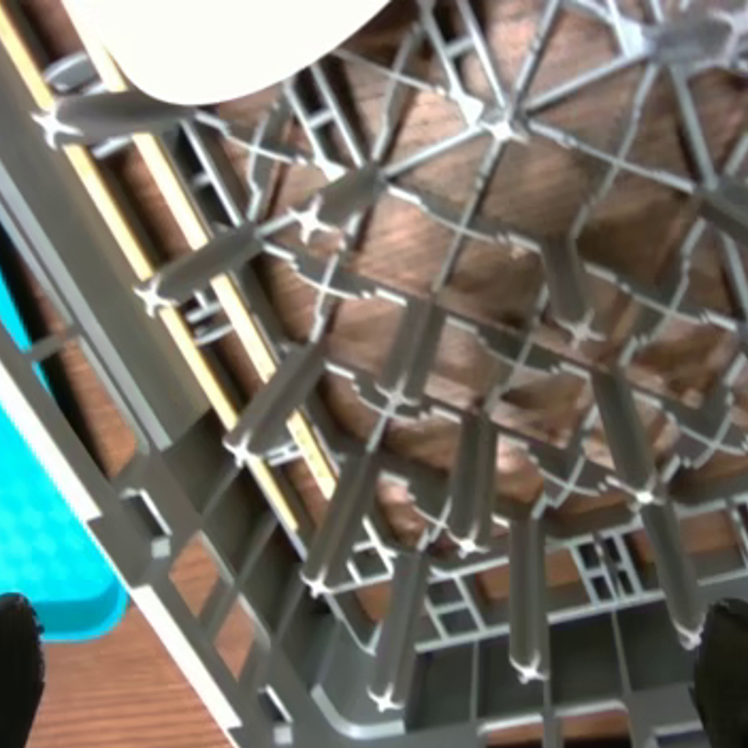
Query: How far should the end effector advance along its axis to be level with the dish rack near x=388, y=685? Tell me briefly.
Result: Estimated 10.3 cm.
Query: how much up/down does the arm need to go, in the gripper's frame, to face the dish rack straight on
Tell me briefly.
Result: Target offset 12.5 cm down.
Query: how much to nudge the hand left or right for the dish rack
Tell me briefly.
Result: It comes to 0.7 cm right.
